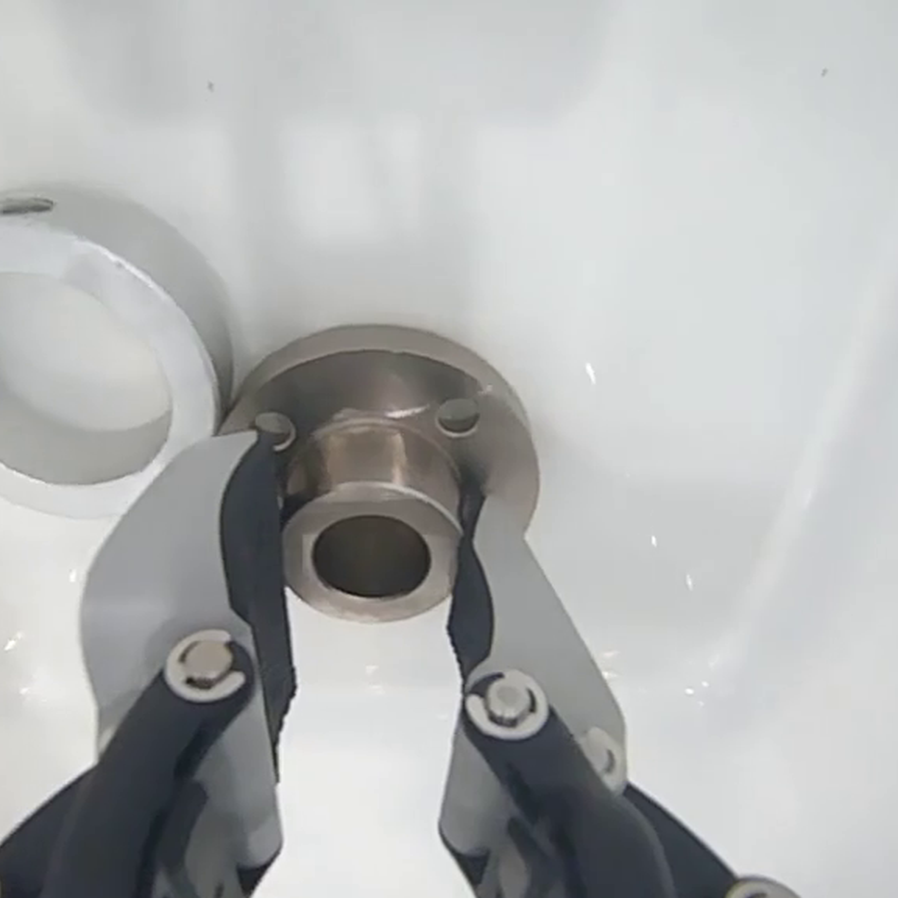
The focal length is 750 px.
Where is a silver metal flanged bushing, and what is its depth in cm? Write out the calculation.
Location: (381, 421)
Edges: (284, 507), (522, 410)
Size in the image = sqrt((522 - 284)^2 + (507 - 410)^2) = 257 px
Actual size: about 4.1 cm
Depth = focal length * actual size / size in the image = 750 * 4.1 / 257 = 12.0 cm
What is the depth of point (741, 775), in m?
0.187
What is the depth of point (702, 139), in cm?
9.7
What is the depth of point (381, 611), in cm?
13.2
